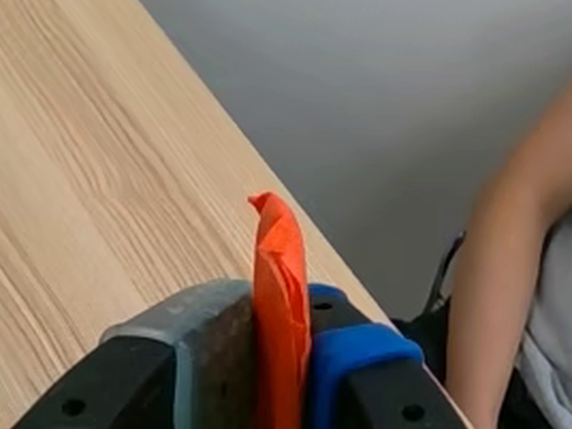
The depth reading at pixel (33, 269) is 49.7cm.
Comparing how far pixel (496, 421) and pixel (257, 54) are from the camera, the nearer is pixel (496, 421).
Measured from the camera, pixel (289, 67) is 99.8cm away.
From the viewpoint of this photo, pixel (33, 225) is 52.0cm away.
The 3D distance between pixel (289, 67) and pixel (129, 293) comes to 54.4cm.
